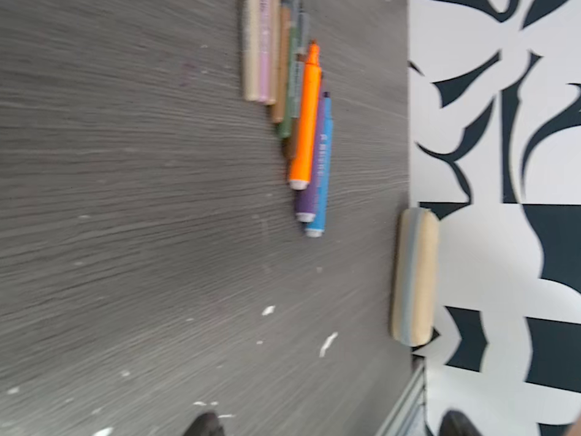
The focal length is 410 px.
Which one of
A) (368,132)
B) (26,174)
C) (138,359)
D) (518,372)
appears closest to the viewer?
(26,174)

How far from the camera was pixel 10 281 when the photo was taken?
0.172 m

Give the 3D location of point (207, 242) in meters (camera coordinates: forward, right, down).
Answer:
(0.262, -0.050, 0.014)

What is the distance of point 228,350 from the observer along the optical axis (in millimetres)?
281

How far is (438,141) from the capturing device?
660 mm

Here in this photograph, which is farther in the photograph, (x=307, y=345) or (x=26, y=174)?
(x=307, y=345)

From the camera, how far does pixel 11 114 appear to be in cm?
16.9

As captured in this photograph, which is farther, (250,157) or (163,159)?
(250,157)

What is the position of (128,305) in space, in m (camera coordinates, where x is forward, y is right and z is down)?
(0.217, -0.080, 0.041)

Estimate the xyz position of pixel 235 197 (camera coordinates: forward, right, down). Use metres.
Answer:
(0.282, -0.036, -0.014)

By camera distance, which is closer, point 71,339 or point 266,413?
point 71,339

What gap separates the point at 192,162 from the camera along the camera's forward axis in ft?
0.814

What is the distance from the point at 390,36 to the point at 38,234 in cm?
49.4

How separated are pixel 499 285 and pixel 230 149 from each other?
53.4 centimetres

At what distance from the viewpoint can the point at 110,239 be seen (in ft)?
0.678

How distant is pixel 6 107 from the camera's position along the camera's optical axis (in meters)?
0.168

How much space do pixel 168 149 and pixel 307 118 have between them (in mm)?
135

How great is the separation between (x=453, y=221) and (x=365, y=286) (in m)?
0.259

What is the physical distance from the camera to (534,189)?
59.0cm

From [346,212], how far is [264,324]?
165 mm

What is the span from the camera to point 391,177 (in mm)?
559

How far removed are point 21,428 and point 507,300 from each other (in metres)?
0.638

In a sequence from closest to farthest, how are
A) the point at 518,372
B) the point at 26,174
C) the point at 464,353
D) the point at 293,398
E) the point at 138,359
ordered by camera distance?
the point at 26,174 < the point at 138,359 < the point at 293,398 < the point at 518,372 < the point at 464,353
